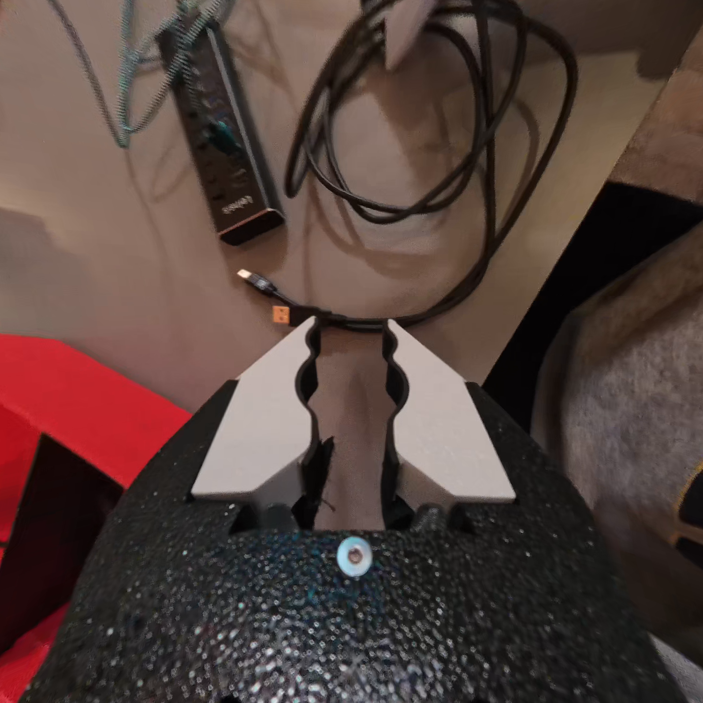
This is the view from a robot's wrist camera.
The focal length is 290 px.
**Question:** Which one's nearer, the surface at (x=315, y=509) or the surface at (x=115, y=181)? Format: JSON
**Answer:** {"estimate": "surface at (x=315, y=509)"}

**Question:** Tell me which of the surface at (x=531, y=185) and the surface at (x=64, y=589) is more distant from the lens. Format: JSON
**Answer:** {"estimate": "surface at (x=64, y=589)"}

**Question:** Please compare the surface at (x=327, y=440) and the surface at (x=547, y=443) and say which is nearer to the camera. Format: JSON
**Answer:** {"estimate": "surface at (x=327, y=440)"}

**Question:** What's the range from the camera to the surface at (x=211, y=431), in centimetres? Format: JSON
**Answer:** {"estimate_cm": 7.7}

